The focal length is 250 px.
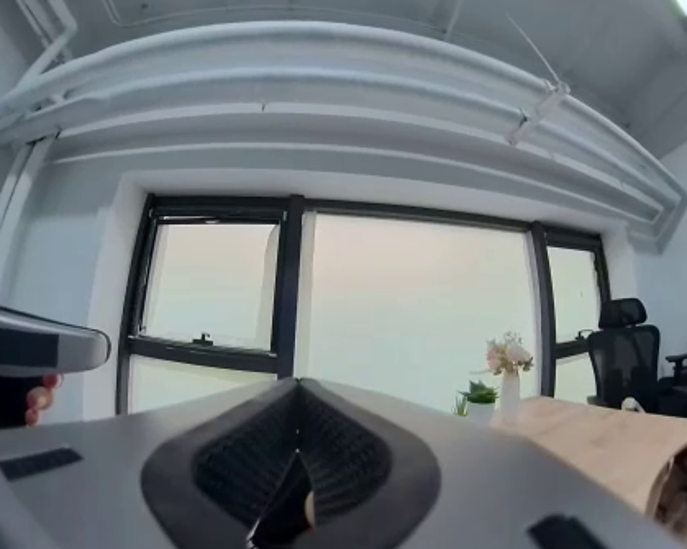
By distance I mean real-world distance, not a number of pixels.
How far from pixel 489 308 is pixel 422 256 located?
56.3 cm

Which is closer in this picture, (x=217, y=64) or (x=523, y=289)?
(x=217, y=64)

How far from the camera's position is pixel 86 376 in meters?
0.74

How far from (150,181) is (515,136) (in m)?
1.97

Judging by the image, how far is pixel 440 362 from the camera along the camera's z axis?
1.37 m

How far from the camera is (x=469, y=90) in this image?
871 mm

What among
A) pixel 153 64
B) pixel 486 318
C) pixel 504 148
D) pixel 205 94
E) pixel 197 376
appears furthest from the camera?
pixel 486 318

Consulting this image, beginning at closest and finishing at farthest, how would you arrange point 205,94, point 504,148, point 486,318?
point 205,94 → point 504,148 → point 486,318

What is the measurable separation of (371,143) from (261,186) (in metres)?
0.62

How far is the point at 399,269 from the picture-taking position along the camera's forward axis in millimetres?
1443

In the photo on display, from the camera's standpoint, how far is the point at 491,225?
1578 mm

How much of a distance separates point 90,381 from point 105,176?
1091 mm

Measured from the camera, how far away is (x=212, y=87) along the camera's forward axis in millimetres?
764

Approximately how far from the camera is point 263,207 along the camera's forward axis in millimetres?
1320

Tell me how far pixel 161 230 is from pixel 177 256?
0.21 m

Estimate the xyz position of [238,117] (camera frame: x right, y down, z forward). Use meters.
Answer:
(-0.489, -0.767, 0.992)

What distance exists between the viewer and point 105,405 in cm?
85.2

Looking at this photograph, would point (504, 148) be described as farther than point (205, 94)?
Yes

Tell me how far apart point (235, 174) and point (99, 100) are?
797mm

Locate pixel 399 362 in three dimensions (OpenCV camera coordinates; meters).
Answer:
(0.311, 0.484, 1.334)

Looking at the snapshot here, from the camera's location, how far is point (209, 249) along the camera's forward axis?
1.26 metres

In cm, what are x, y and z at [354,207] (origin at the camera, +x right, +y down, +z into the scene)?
(7.2, -39.1, 141.8)

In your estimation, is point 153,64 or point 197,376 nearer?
point 153,64
